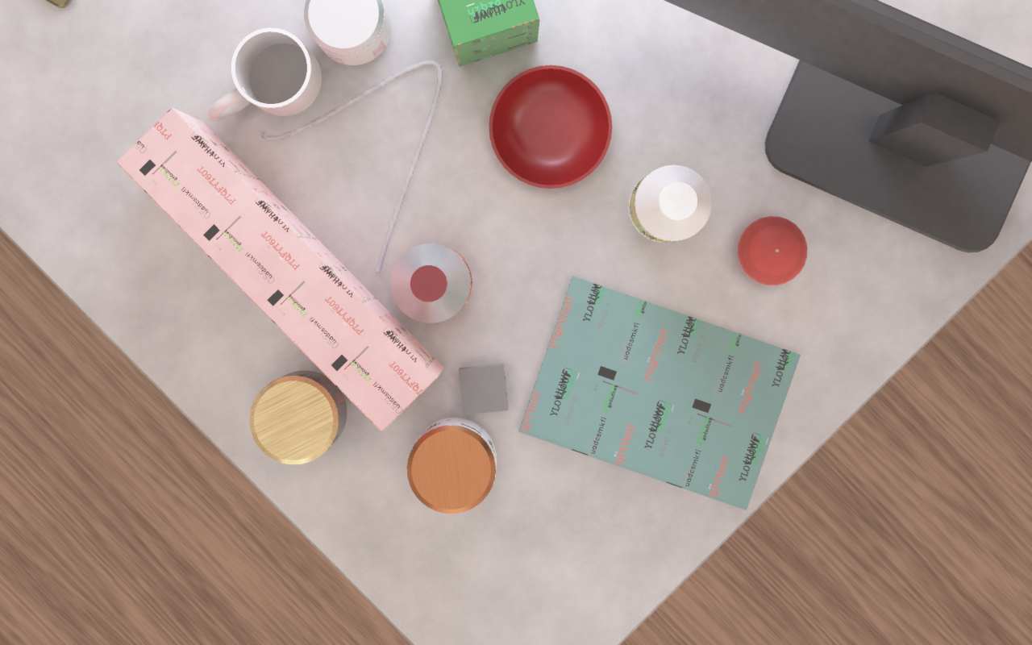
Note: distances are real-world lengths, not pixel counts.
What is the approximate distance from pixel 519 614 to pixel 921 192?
1.671 feet

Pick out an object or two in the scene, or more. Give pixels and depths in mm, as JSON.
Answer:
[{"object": "can", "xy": [452, 465], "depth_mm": 1982}, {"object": "box", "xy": [280, 266], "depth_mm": 1902}]

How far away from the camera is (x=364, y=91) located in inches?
81.93

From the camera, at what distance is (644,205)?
1946 mm

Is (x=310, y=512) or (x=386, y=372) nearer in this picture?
(x=386, y=372)

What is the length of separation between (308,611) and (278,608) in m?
0.036

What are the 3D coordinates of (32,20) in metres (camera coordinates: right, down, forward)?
(-0.421, -0.263, 2.083)

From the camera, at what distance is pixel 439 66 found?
208.0 centimetres

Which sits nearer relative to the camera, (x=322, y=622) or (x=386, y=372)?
(x=386, y=372)

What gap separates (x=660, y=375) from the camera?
6.809ft

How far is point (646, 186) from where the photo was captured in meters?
1.949

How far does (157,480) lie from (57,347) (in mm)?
199

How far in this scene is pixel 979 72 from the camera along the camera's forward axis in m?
1.636

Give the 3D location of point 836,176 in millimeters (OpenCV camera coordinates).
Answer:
(279, -127, 2077)

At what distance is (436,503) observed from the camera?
6.506ft

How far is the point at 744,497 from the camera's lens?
207.8cm

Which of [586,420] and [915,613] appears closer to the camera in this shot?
[586,420]

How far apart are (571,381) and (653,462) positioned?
0.329 feet
